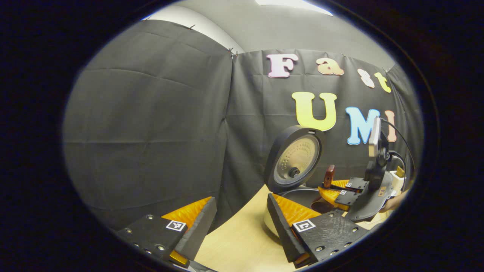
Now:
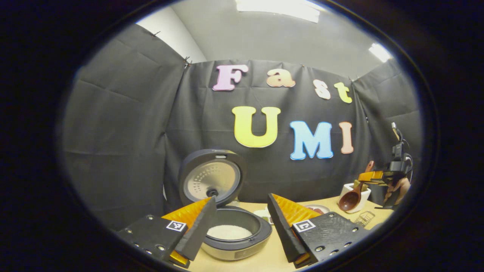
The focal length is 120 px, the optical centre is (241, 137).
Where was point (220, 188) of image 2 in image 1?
[301, 166]
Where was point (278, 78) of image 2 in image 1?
[328, 66]
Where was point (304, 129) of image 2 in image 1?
[358, 115]
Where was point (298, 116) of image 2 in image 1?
[351, 102]
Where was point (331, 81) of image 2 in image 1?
[371, 71]
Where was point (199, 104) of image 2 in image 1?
[258, 90]
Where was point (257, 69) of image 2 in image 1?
[305, 58]
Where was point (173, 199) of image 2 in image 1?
[228, 186]
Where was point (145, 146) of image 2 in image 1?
[205, 131]
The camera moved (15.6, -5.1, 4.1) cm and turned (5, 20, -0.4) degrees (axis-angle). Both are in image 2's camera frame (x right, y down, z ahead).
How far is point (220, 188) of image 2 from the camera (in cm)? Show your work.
Match in image 1: (301, 166)
Lens distortion: too large to triangulate
Depth by eye ~ 41.3 cm
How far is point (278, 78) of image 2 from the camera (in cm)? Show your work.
Match in image 1: (328, 66)
Lens distortion: too large to triangulate
Depth by eye ~ 92.9 cm
